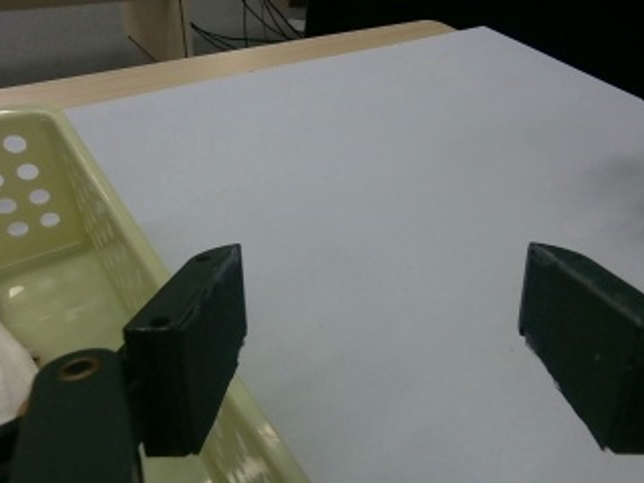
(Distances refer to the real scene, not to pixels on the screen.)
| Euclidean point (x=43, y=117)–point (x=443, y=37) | 53.3 cm |
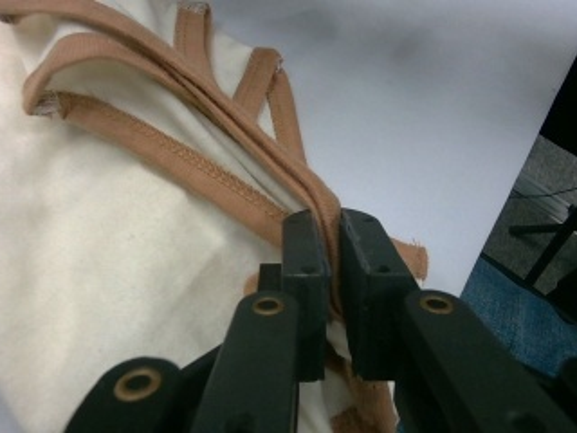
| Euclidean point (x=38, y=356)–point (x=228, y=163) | 7.3 cm |
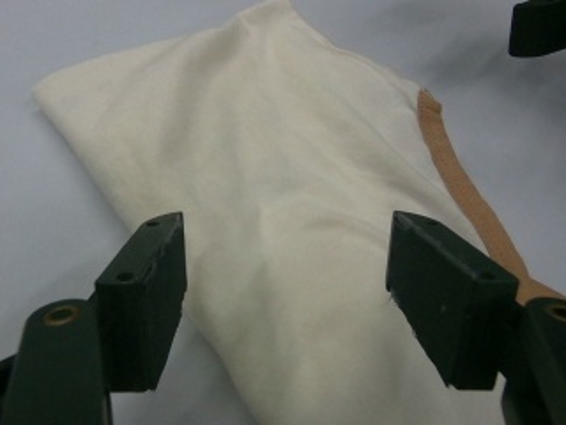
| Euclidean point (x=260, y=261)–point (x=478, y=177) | 12.7 cm |
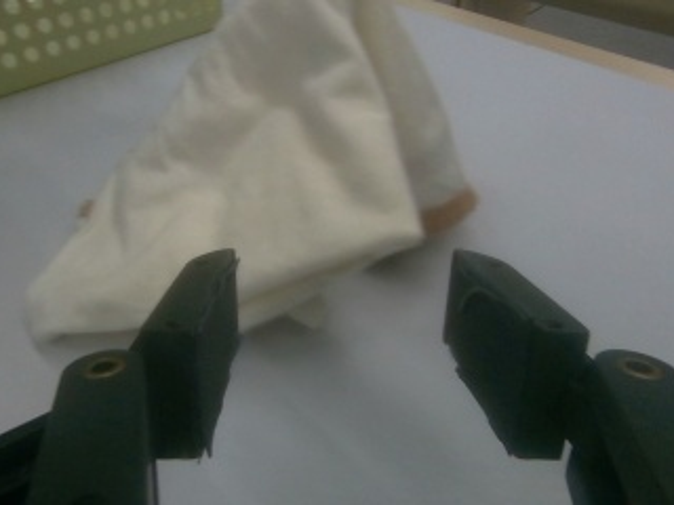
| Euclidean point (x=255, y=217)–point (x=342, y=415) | 7.4 cm |
